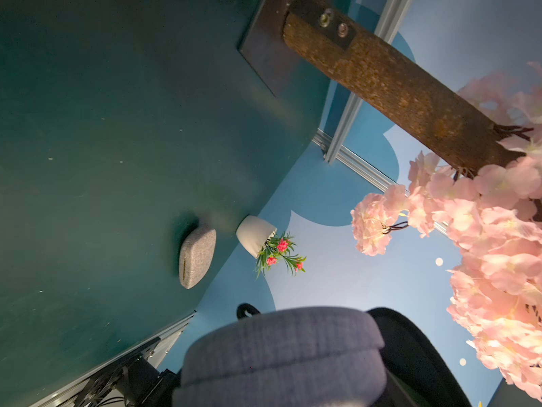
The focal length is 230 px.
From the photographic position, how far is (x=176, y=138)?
0.23 metres

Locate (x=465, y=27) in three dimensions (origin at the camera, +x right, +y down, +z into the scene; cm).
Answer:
(28.3, -23.9, 33.1)

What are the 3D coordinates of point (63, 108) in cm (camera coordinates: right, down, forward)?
(-11.6, -5.0, 13.7)

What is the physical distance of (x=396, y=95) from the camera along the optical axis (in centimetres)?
23.1

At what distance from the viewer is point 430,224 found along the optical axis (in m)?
0.25

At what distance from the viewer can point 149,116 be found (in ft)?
0.61

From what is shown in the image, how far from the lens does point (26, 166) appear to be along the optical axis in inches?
5.38

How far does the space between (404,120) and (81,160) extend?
0.939ft

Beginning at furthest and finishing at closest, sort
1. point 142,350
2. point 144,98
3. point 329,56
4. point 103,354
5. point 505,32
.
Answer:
1. point 142,350
2. point 103,354
3. point 505,32
4. point 329,56
5. point 144,98

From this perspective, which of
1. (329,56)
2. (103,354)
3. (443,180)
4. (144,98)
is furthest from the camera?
(103,354)

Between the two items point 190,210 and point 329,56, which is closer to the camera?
point 329,56

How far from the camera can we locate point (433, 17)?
13.66 inches

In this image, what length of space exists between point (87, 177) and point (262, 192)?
0.46 meters

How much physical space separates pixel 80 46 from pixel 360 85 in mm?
232

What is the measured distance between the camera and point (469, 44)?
0.34 m

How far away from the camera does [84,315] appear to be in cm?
26.2

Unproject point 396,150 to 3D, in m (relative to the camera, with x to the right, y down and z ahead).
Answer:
(0.342, -0.133, 0.609)

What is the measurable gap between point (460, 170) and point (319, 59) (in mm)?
182

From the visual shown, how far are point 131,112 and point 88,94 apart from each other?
3.0cm

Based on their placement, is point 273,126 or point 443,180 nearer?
point 443,180

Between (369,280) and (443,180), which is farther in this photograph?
(369,280)

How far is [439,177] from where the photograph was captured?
0.21 meters

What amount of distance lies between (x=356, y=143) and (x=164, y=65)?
0.61 m
